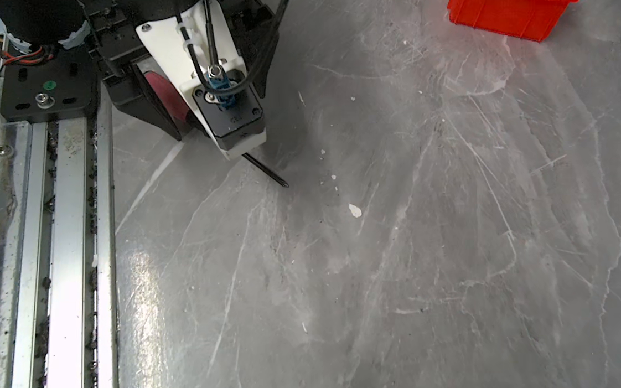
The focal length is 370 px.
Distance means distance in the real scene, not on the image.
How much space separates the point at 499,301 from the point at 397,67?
250mm

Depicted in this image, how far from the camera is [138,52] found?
0.24 meters

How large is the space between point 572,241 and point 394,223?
0.17 m

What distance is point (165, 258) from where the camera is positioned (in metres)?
0.29

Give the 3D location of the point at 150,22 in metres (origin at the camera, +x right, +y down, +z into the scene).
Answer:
(-0.093, -0.094, 0.233)

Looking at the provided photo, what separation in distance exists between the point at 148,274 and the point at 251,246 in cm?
7.8

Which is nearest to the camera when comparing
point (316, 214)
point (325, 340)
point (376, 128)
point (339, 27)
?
point (325, 340)

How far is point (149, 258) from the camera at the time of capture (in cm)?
28.8

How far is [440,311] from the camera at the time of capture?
28.2 cm

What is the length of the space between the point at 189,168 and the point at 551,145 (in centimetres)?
35.7

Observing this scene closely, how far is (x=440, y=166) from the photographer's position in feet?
1.15

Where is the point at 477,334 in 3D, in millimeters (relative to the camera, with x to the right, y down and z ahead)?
(130, 102, 276)

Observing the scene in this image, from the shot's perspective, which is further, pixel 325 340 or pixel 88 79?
pixel 88 79

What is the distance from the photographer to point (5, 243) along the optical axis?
0.28 meters

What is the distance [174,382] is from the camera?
0.25 m

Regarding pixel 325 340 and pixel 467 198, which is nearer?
pixel 325 340

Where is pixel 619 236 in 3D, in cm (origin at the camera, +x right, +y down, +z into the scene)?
(28.9, 3.7, 32.9)

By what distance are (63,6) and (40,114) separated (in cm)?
9.3

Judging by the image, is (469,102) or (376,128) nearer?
(376,128)

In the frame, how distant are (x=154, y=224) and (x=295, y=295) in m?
0.12

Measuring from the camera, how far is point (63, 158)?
1.069 feet

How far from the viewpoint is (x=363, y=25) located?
0.44m

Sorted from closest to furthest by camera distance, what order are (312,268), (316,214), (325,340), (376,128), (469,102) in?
(325,340)
(312,268)
(316,214)
(376,128)
(469,102)
